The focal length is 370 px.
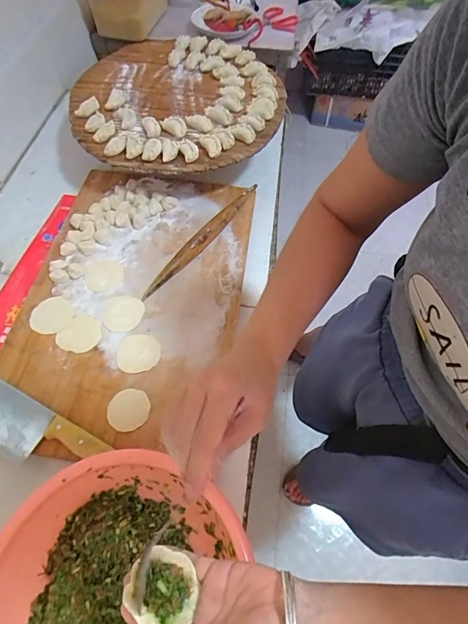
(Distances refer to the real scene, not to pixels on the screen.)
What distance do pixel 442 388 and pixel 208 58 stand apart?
0.837 metres

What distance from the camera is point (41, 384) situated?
0.573 meters

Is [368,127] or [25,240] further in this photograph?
[25,240]

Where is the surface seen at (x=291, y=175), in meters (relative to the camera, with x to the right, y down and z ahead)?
(0.299, -0.714, 1.904)

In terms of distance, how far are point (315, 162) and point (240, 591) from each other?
2006 mm

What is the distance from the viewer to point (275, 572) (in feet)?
0.967

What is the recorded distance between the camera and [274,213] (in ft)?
2.574

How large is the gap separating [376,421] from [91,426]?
38.4cm

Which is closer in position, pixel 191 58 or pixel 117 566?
pixel 117 566

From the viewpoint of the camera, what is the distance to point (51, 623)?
17.09 inches

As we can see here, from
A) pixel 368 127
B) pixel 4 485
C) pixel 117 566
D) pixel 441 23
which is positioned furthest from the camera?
pixel 4 485

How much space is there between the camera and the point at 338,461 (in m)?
0.555

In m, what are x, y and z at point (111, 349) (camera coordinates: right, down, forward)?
(-0.199, 0.060, 0.605)

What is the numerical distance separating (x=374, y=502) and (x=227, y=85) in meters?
0.808

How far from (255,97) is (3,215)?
59.1 cm

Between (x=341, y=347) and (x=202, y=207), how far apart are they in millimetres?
407

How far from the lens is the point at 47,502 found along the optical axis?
1.485 feet

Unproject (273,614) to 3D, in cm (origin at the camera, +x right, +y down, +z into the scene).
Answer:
(2.6, 20.4, 27.3)

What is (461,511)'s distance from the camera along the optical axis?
0.396 meters

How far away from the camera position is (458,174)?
0.788ft

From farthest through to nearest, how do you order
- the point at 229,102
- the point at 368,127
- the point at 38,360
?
the point at 229,102 > the point at 38,360 > the point at 368,127

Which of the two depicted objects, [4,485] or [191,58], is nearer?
[4,485]

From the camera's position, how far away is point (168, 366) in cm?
59.7
